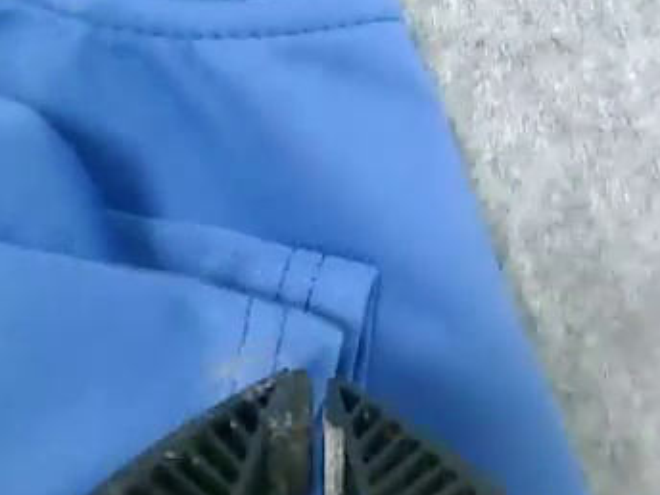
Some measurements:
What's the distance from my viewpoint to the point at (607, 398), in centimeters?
Approximately 19.6 centimeters
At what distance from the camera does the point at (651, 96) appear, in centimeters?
Approximately 20.0 centimeters
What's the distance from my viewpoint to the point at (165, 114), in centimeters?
Approximately 15.7 centimeters
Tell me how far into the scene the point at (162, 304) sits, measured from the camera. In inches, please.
Approximately 5.8 inches
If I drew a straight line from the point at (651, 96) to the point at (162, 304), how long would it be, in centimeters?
Approximately 12.5 centimeters
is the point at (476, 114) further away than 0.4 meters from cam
No
